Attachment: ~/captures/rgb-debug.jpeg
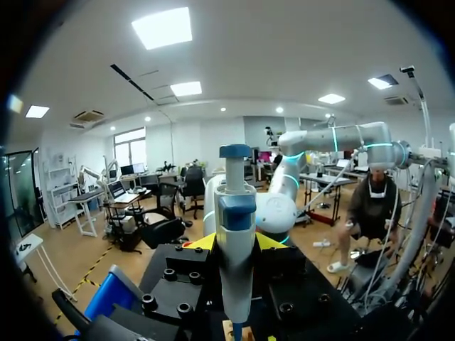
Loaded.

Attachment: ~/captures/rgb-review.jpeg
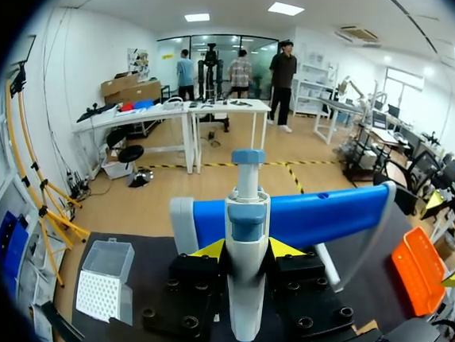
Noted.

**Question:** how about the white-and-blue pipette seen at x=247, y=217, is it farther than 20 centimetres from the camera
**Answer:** No.

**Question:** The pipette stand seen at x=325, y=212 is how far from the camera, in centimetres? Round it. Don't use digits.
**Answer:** Sixteen centimetres.

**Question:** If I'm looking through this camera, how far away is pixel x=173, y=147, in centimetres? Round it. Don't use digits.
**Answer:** Two hundred eleven centimetres.

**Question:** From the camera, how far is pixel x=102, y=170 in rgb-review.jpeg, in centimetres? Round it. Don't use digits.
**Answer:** Two hundred one centimetres.

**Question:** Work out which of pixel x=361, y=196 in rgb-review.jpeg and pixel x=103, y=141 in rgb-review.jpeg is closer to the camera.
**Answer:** Pixel x=361, y=196 in rgb-review.jpeg.

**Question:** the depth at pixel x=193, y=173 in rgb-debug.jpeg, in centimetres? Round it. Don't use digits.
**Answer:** Three hundred twenty-one centimetres.

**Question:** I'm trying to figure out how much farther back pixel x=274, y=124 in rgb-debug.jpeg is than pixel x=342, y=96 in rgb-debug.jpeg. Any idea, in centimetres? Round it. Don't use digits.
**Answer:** Two hundred sixty-four centimetres.

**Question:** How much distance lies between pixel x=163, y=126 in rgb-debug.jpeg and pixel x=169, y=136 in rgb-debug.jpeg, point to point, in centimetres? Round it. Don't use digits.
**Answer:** Fifty centimetres.

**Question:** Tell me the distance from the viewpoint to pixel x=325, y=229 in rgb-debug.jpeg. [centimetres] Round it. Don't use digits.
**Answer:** One hundred ninety-five centimetres.

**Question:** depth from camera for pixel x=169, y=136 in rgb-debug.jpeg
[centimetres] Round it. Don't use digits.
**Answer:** Four hundred ninety-one centimetres.

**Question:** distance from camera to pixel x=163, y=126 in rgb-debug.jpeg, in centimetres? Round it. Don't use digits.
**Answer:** Four hundred eighty-two centimetres.

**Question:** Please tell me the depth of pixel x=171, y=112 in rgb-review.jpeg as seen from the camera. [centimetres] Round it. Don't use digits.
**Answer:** One hundred forty-six centimetres.

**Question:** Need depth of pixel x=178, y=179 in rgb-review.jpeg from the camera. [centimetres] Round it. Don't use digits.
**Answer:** One hundred eighty-five centimetres.

